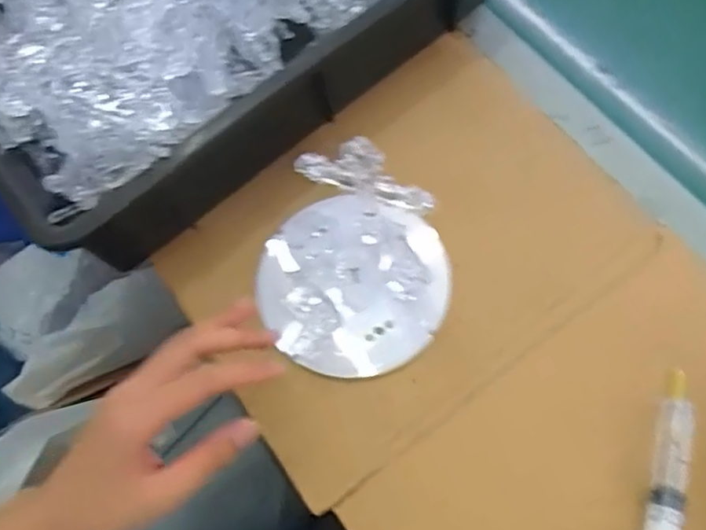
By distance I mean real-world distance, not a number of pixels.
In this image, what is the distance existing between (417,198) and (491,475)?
0.177 meters

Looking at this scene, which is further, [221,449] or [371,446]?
[371,446]

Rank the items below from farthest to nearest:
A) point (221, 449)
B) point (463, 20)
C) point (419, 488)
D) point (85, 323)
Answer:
point (85, 323) → point (463, 20) → point (419, 488) → point (221, 449)

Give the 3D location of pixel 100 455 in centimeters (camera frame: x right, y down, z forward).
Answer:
(-12.0, 9.1, 31.7)

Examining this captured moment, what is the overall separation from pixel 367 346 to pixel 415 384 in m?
0.040

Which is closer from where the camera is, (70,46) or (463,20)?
(70,46)

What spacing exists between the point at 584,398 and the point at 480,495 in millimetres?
91

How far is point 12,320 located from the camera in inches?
43.90

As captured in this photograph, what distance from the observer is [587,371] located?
0.411 m

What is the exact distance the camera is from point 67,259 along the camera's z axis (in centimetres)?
109.3

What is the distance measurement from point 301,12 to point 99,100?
17.4cm

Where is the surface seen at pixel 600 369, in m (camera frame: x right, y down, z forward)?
(0.164, 0.068, 0.410)

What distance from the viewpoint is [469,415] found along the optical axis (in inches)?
16.05

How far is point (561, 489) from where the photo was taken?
385mm

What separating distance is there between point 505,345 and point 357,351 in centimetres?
9.9

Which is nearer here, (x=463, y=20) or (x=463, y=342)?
(x=463, y=342)

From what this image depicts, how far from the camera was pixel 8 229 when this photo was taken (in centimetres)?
120.7

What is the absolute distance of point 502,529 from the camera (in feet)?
1.248

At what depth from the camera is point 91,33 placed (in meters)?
0.400

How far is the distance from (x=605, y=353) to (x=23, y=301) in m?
1.022

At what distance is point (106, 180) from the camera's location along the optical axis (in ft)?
1.368

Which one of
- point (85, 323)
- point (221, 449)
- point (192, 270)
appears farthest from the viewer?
point (85, 323)

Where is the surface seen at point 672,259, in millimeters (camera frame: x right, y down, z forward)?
(221, -4, 423)
